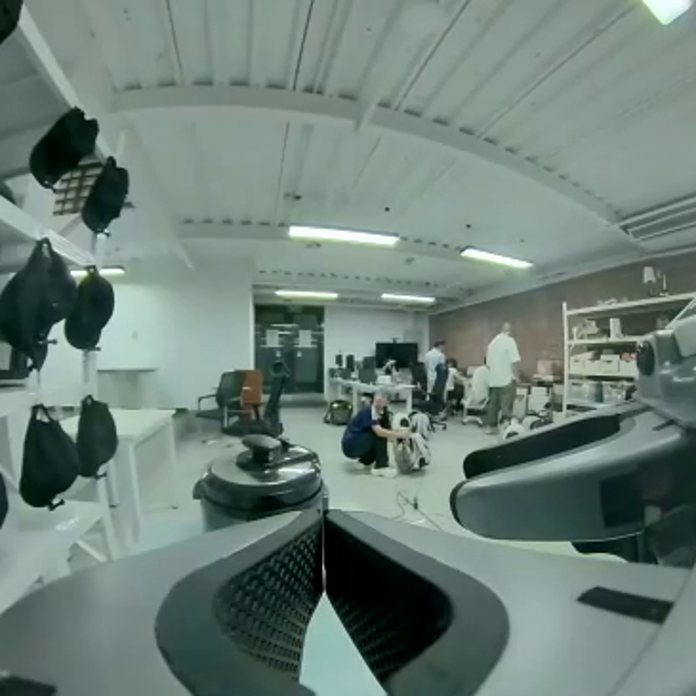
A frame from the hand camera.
- What's the z-distance of the lid from the camera? Write numbers in words.
- five hundred forty-five millimetres
- What's the span of the lid along its longest direction? Write numbers in words.
- two hundred twenty-two millimetres
